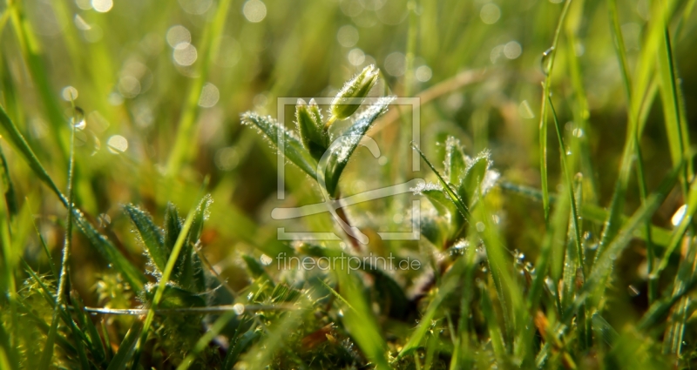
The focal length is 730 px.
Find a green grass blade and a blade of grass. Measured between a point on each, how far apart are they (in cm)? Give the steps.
Green grass blade: at (571, 190), depth ≈ 7.7 cm
Blade of grass: at (166, 275), depth ≈ 7.5 cm
Offset in the image plane ≈ 4.3 cm
Depth offset = 7.7 - 7.5 = 0.2 cm
Distance = √(offset in the image plane² + depth offset²) = √(4.3² + 0.2²) = 4.3 cm
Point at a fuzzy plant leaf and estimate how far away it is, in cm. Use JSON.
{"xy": [348, 144], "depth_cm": 8.2}
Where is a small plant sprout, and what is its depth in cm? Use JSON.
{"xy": [353, 94], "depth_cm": 8.3}
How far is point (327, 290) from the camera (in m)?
0.088
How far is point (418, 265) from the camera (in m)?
0.098
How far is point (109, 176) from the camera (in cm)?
11.6
